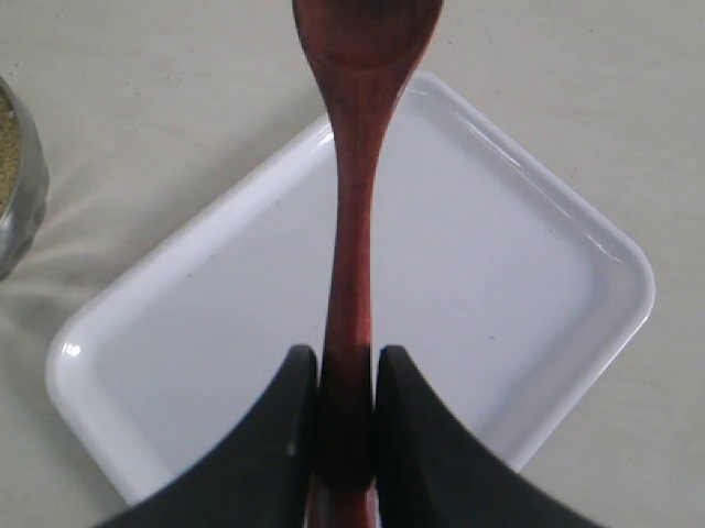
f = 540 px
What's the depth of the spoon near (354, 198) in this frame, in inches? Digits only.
4.9

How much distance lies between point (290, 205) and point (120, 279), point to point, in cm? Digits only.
9.3

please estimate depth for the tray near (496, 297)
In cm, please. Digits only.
28.2

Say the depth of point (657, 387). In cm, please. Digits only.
27.0

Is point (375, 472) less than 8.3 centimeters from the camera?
no

